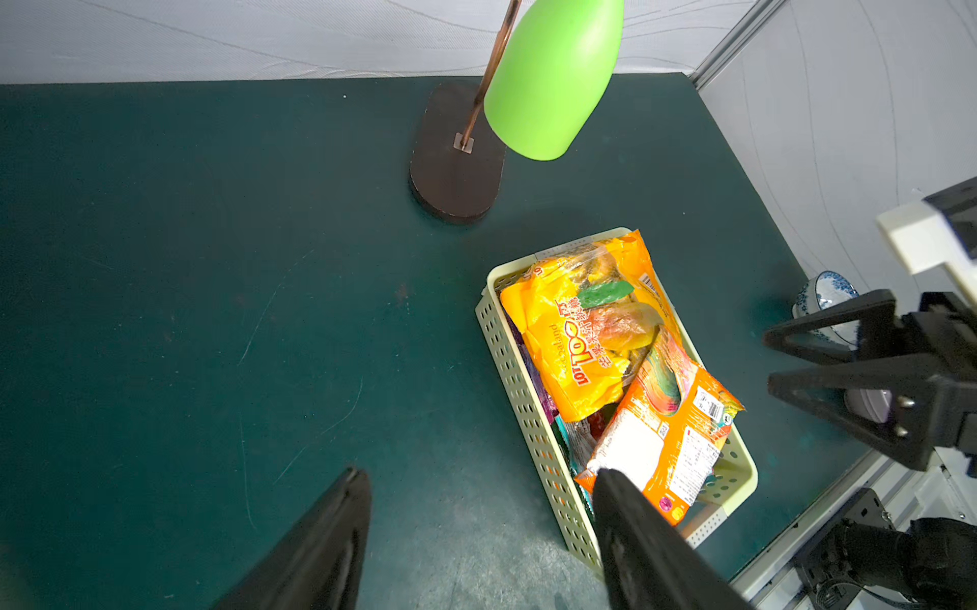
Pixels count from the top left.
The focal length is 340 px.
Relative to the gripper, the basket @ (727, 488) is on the right.
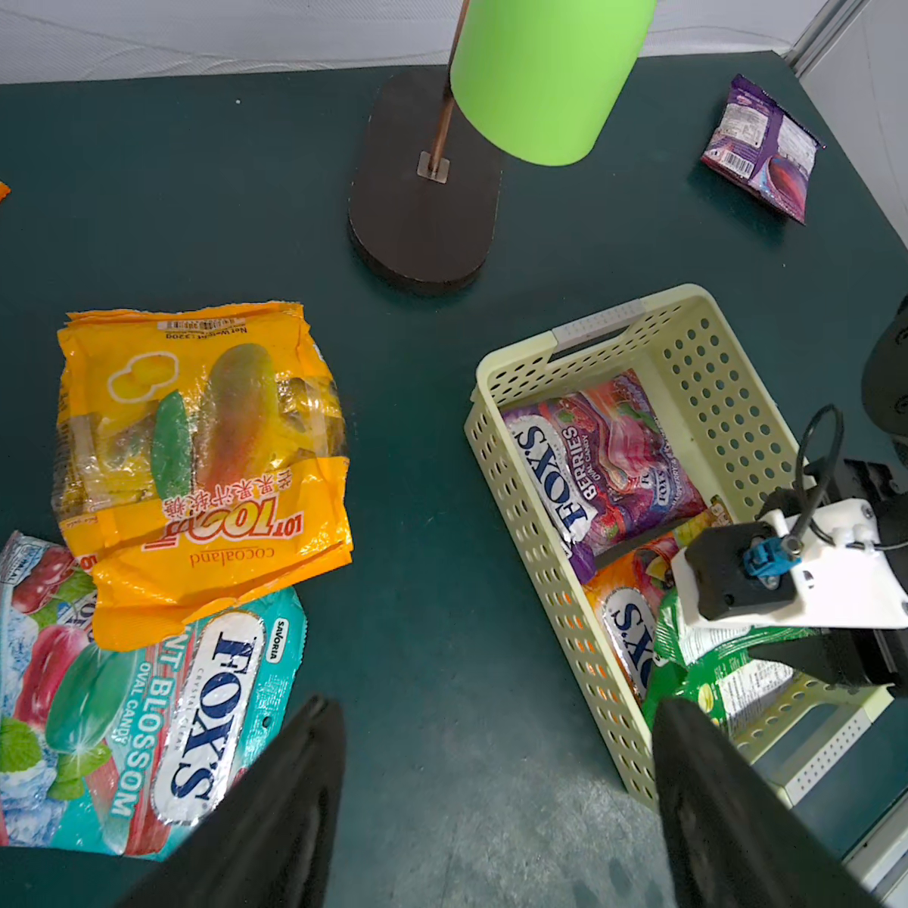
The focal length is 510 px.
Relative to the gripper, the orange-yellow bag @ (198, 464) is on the left.
